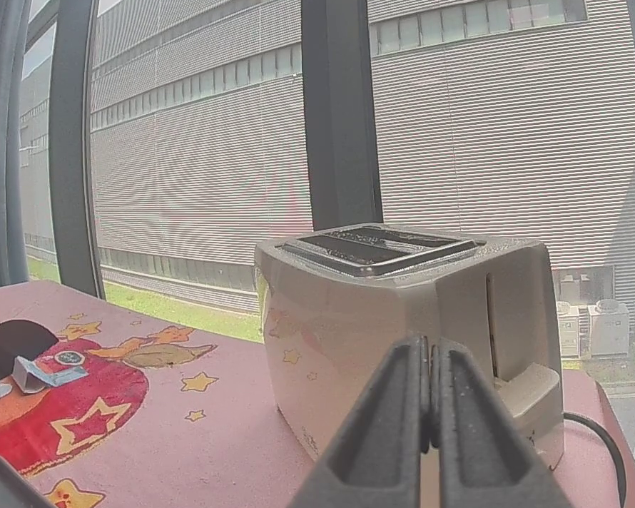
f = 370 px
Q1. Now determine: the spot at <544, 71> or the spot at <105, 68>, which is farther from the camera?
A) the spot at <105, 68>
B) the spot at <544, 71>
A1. A) the spot at <105, 68>

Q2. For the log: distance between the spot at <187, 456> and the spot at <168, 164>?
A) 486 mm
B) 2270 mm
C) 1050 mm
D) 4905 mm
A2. C) 1050 mm

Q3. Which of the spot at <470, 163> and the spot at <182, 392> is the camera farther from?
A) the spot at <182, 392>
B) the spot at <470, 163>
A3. B) the spot at <470, 163>

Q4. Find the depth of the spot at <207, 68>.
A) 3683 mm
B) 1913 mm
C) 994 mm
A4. C) 994 mm

